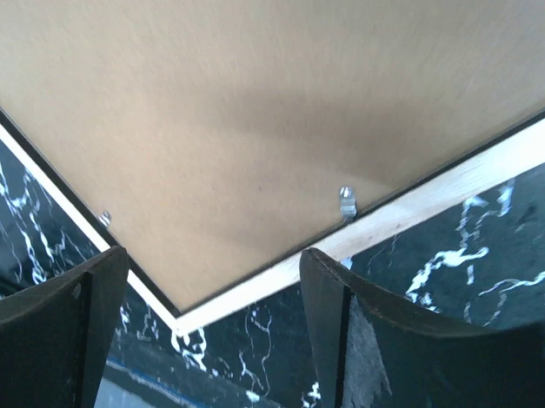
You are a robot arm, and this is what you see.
How much space is there between your fingertips and the brown backing board at pixel [206, 110]?
Roughly 95 mm.
